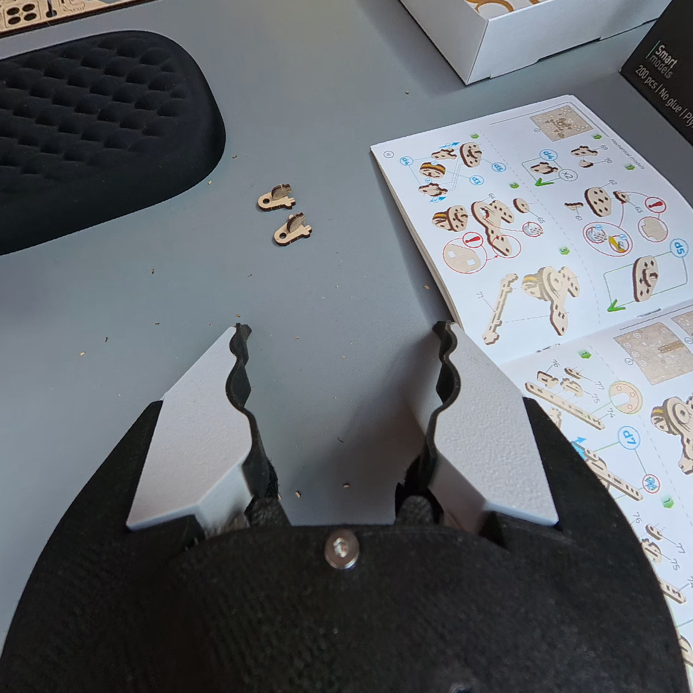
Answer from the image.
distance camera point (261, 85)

About 20 cm

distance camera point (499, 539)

About 6 cm

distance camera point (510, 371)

About 14 cm

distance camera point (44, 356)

About 15 cm

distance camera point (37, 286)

About 16 cm

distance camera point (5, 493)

About 13 cm

